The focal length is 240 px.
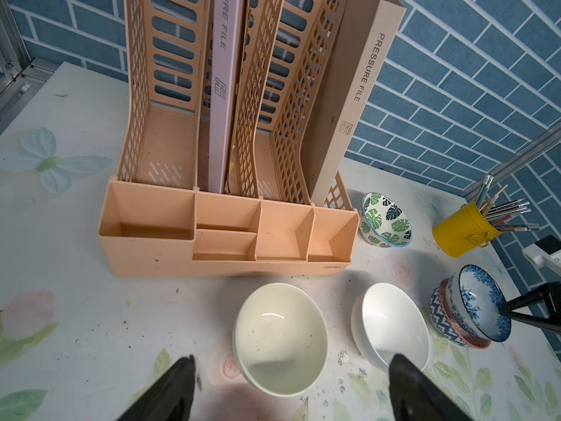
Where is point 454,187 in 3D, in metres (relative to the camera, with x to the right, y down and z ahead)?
(0.615, -0.073, 0.803)

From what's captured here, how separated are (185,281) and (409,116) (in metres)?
0.604

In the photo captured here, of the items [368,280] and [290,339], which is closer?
[290,339]

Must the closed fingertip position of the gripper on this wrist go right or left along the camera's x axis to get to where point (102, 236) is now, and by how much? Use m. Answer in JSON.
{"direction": "left", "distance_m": 0.167}

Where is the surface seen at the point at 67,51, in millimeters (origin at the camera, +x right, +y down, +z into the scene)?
(-378, -265, 455)

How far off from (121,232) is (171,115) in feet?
0.824

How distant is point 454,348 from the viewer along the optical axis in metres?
0.414

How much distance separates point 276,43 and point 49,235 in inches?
16.68

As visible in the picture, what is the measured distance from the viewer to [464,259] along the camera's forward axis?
59.0cm

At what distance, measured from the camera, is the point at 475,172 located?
749 mm

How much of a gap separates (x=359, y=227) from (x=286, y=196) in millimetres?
163

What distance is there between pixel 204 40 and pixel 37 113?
0.263m

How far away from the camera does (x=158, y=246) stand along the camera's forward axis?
0.247 m

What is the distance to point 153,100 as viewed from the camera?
462 millimetres

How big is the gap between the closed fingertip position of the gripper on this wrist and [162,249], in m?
0.204

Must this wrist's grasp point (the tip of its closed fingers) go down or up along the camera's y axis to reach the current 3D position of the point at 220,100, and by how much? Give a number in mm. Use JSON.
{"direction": "up", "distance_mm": 145}

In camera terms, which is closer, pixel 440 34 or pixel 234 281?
pixel 234 281

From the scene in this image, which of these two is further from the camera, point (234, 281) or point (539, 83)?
point (539, 83)

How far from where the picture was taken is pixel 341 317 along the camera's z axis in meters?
0.362

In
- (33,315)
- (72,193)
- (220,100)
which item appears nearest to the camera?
(220,100)

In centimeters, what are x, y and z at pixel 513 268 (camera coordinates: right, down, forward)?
(70.7, 16.5, 66.7)

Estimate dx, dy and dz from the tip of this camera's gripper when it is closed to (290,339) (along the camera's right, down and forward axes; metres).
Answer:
(0.009, 0.110, 0.223)

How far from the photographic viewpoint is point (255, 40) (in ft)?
1.271

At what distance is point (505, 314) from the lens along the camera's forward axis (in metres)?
0.373

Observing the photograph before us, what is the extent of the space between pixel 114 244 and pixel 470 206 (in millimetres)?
656

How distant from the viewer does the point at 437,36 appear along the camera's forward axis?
1.476 ft

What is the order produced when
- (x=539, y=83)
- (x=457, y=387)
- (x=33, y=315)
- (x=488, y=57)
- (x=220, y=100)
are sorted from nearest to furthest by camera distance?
(x=220, y=100)
(x=33, y=315)
(x=457, y=387)
(x=488, y=57)
(x=539, y=83)
